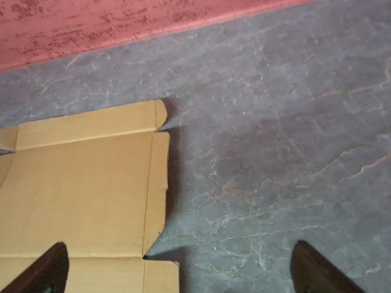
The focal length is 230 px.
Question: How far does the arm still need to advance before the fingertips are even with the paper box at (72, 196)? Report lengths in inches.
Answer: About 7.7 inches.

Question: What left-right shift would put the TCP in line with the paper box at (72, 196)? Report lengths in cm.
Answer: 14.9 centimeters left, approximately.

